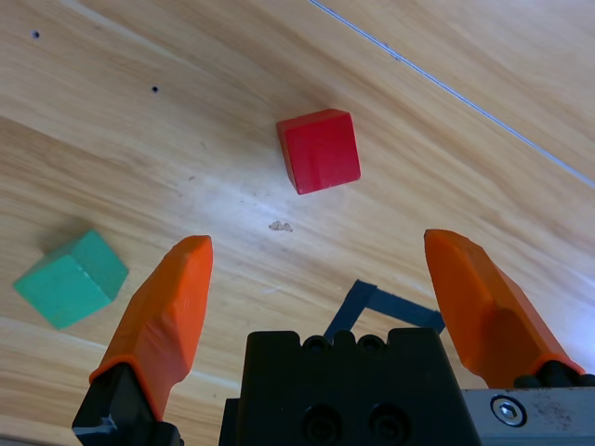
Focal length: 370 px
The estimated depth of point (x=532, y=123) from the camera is 0.270 m.
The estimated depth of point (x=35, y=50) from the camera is 0.206 m.
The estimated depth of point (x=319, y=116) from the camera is 0.222 m.
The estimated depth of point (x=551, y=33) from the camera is 0.248 m.
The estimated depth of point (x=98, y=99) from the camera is 0.220 m.
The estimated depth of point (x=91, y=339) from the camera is 0.278 m.
